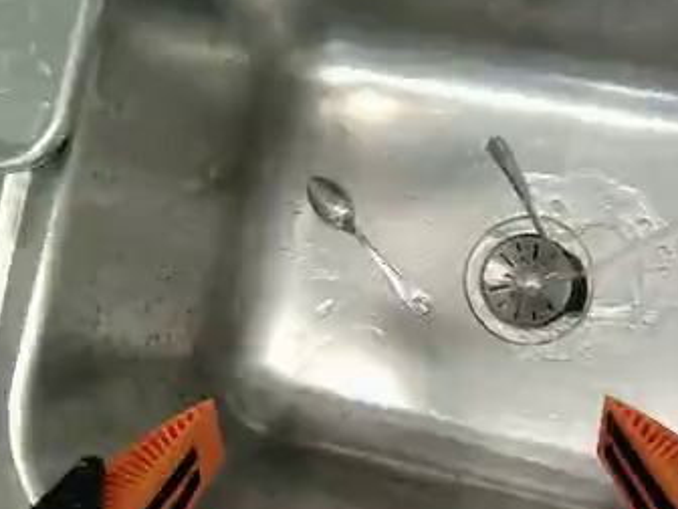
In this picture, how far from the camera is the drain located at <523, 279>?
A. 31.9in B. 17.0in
B.
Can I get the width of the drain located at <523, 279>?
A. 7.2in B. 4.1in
B.
